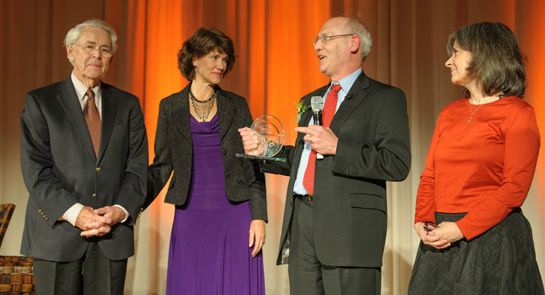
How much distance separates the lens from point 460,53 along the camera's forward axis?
2.32 meters

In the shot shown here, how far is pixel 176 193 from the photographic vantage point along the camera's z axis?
9.41ft

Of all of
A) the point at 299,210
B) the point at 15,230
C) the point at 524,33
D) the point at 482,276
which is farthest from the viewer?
the point at 15,230

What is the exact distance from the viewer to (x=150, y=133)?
502 cm

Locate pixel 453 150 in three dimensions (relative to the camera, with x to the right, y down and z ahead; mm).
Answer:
(781, 13, 2262)

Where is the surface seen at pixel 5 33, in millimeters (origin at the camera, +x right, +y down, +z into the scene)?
(-2639, -1123, 5172)

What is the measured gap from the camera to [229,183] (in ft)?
9.42

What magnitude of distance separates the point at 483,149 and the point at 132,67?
3.74 metres

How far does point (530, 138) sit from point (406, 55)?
2.55 m

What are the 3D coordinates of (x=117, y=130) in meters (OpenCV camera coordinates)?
(-0.77, -0.08, 2.60)

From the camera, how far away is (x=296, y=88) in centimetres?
480

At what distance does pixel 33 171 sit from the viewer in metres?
2.41

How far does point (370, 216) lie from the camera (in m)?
2.32

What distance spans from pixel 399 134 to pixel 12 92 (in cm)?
425

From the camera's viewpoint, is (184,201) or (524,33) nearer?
(184,201)

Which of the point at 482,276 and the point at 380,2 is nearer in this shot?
the point at 482,276

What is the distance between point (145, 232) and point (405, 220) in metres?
2.41

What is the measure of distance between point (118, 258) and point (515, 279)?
5.65 feet

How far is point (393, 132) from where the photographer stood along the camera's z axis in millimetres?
2344

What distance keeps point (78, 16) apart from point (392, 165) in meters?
3.99

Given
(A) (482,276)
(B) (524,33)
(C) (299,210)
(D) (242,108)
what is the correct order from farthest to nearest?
(B) (524,33) > (D) (242,108) > (C) (299,210) > (A) (482,276)

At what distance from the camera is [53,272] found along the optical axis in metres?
2.36

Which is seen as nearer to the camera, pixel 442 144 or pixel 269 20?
pixel 442 144
